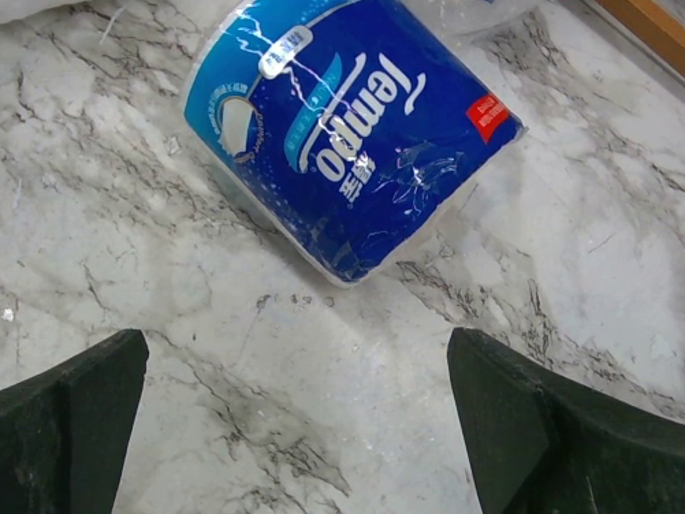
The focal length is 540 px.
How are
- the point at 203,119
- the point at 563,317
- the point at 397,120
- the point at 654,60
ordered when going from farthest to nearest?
the point at 654,60, the point at 563,317, the point at 203,119, the point at 397,120

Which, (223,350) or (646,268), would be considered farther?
(646,268)

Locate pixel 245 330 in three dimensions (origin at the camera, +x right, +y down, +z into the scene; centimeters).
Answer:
(-5.2, 3.9, 28.4)

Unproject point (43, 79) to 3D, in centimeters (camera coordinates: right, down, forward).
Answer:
(-16.5, -9.7, 29.0)

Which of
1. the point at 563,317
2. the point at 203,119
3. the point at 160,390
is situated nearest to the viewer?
the point at 203,119

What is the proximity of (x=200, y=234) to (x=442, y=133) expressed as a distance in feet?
0.478

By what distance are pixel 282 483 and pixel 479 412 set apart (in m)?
0.183

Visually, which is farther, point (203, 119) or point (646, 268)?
point (646, 268)

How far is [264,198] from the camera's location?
23.3 cm

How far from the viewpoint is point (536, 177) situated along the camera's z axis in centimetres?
32.0

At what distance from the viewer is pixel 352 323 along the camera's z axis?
0.293 m

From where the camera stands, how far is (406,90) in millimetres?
206

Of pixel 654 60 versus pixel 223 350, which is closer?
pixel 223 350

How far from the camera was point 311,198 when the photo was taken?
21.5 centimetres

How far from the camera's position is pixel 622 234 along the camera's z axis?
12.67 inches

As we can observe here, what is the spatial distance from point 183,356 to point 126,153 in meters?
0.114

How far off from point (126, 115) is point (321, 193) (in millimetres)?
148

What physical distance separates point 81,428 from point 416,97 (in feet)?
0.526

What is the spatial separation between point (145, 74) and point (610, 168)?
27.6 cm

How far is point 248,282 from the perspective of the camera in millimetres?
289

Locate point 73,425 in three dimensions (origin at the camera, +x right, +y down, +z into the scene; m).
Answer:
(-0.052, 0.033, 0.100)

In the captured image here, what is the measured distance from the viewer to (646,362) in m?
0.312

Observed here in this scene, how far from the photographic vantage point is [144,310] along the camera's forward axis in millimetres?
279
